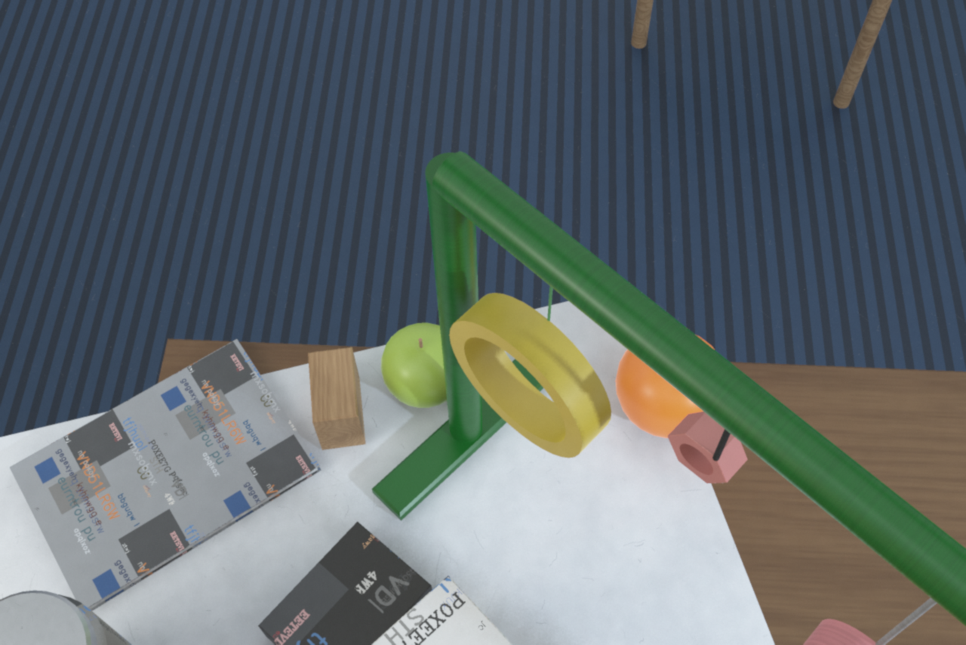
Q: need distance the book at (162, 473) to the nut at (702, 447)
I need it in centimetres. Number only.
A: 43.1
Q: Can you tell if the book at (162, 473) is more than 40 centimetres away from the camera? Reply YES or NO.
A: YES
Q: Which is the closer of the two, the nut at (702, 447) or the block at (336, 398)?
A: nut
Q: What is the distance between the camera and pixel (312, 384) (centimetres)? Number only.
A: 78.3
Q: In terms of depth, which comes first from the camera: pixel (312, 404) or pixel (378, 235)?
A: pixel (312, 404)
Q: Is the camera more than 40 centimetres away from pixel (316, 473)? Reply YES or NO.
A: YES
